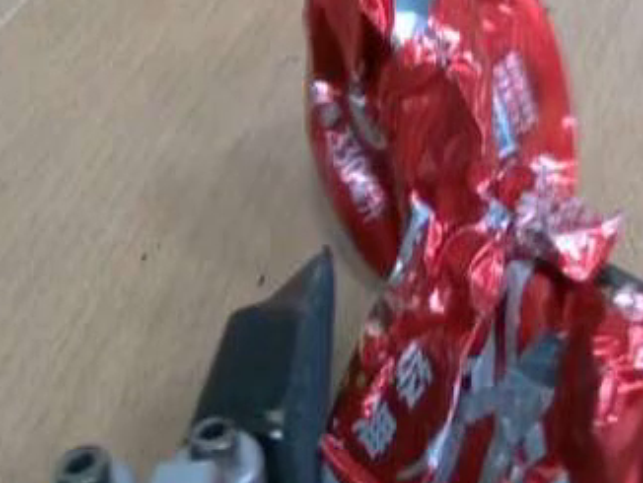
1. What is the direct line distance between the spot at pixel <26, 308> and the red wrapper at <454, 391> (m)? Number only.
0.126
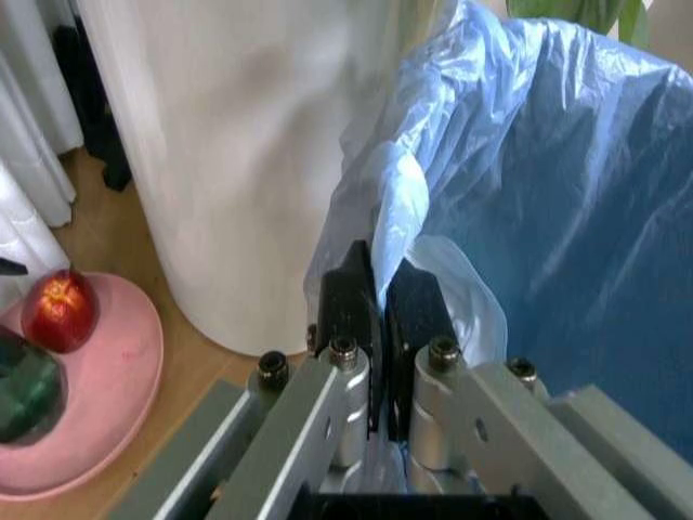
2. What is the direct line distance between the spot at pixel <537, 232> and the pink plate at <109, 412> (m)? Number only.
0.484
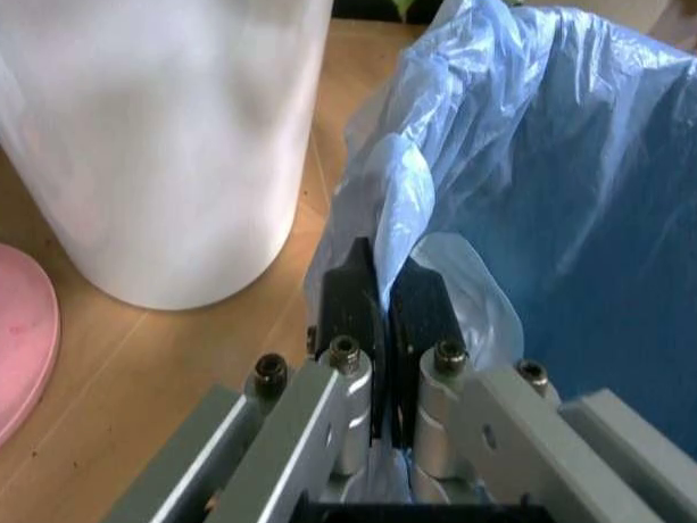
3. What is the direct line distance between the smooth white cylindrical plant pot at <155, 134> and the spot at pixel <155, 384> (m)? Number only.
0.250
